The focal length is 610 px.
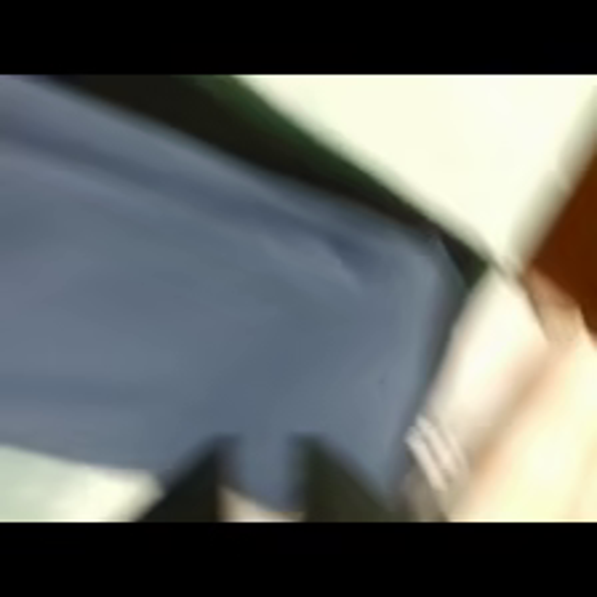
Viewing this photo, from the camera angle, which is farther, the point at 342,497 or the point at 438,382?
the point at 438,382

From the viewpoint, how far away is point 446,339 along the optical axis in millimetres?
437

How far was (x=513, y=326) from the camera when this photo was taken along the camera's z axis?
0.45 metres

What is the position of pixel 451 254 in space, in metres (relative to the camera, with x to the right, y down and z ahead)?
(0.132, -0.053, 0.419)

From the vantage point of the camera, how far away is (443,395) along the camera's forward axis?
17.73 inches

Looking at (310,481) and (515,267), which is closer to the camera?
(310,481)

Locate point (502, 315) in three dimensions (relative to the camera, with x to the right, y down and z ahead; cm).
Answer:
(17.6, -1.1, 44.2)

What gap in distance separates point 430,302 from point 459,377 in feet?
0.21

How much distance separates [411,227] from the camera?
1.336 feet

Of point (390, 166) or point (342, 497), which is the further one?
point (390, 166)

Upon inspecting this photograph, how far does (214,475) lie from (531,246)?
353 mm

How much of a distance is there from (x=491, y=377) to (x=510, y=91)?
0.20 m

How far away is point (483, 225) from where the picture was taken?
1.374 feet

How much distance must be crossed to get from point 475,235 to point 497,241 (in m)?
0.02

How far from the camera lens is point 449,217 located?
1.351ft

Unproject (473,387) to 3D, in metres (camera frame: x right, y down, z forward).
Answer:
(0.159, 0.042, 0.454)

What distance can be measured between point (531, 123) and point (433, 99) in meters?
0.07

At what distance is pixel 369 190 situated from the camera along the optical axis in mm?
393

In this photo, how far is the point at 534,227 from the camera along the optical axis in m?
0.43

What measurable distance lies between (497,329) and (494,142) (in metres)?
0.13

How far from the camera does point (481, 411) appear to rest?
1.512ft
